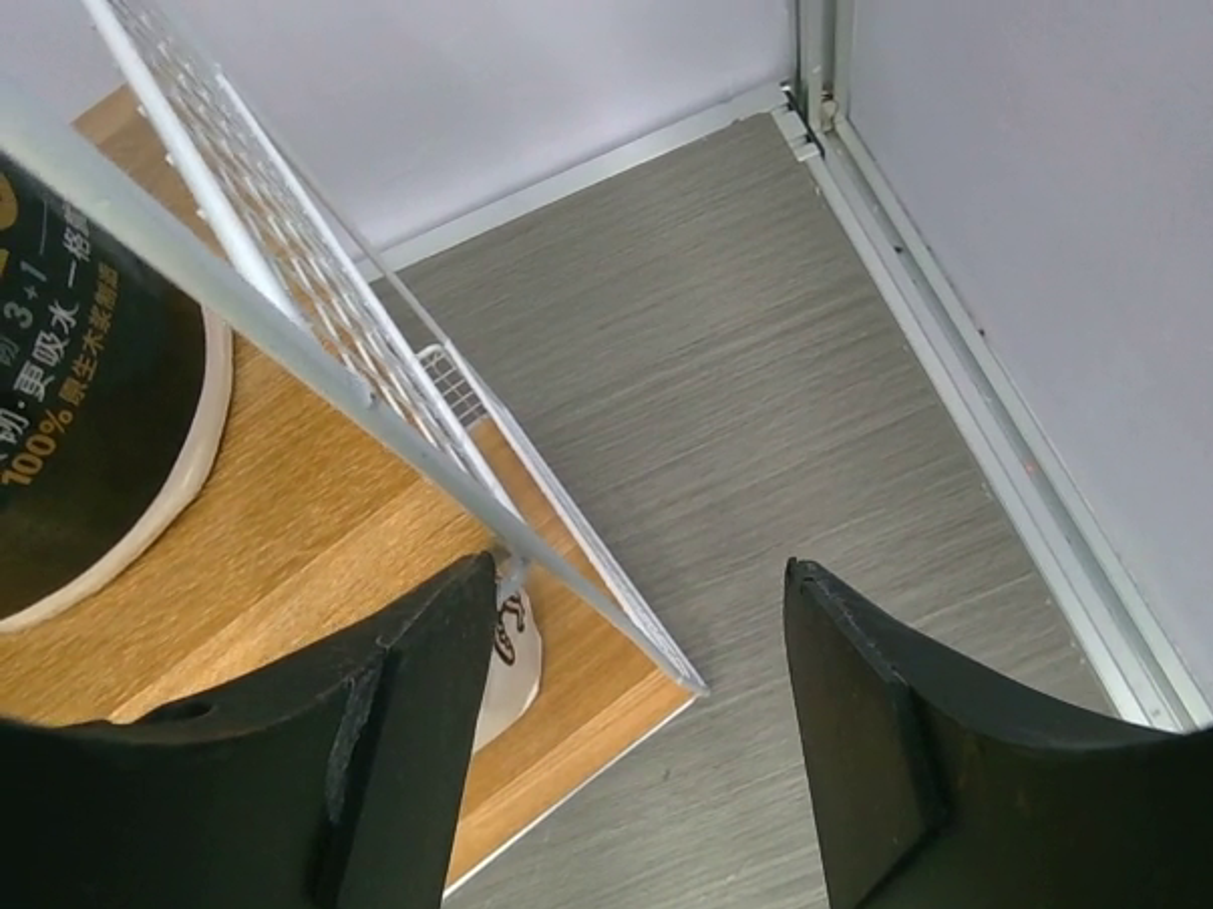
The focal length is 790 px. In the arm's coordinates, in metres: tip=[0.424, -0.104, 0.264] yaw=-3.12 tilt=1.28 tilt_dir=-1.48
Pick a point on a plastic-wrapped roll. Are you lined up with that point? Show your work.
Plastic-wrapped roll: at (113, 362)
Spot straight below the gripper: (747, 715)
Offset right in the image ≈ -0.084 m
Offset up in the image ≈ 0.031 m
Image right, in the arm's axes = (cos(yaw), sin(yaw)) = (cos(-3.12), sin(-3.12)) = (-1.000, -0.022)
Image up, in the arm's axes = (-sin(yaw), cos(yaw)) = (0.022, -1.000)
Move = offset right × image right + offset up × image up = -0.084 × (-1.000, -0.022) + 0.031 × (0.022, -1.000) = (0.085, -0.029) m
Target = tip + move = (0.424, -0.104) + (0.085, -0.029) = (0.509, -0.133) m
Length of the move = √(0.085² + (-0.029)²) = 0.090 m
Lined up (within 0.02 m)? 0.090 ≥ 0.02, so no
